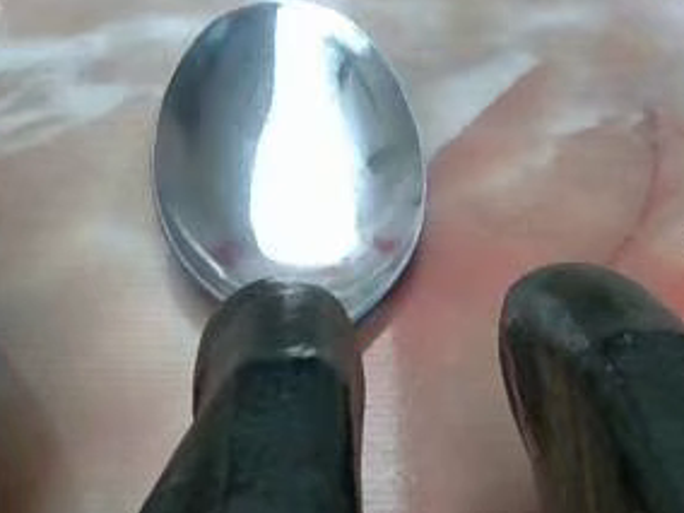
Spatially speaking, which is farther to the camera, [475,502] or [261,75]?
[261,75]

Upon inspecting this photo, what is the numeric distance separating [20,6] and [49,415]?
0.353ft

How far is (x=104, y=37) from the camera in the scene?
19.4 cm

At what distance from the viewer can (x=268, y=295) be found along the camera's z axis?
0.102m

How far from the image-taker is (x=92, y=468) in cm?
12.2

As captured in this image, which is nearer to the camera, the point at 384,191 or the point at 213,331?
the point at 213,331

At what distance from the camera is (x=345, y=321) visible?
0.098m

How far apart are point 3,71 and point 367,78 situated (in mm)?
74

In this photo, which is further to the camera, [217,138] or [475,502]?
[217,138]

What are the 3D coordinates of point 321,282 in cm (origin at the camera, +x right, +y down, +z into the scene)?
(-0.3, 0.4, 14.2)

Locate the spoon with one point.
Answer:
(290, 155)

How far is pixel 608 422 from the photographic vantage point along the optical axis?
0.225 feet

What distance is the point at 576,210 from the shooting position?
162 mm

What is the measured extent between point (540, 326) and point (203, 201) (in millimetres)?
72

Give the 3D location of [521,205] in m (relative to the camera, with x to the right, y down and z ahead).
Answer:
(0.030, -0.008, 0.161)

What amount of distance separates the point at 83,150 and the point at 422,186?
5.9 centimetres

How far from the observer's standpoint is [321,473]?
0.067 meters

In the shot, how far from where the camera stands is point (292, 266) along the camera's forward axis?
0.143 metres
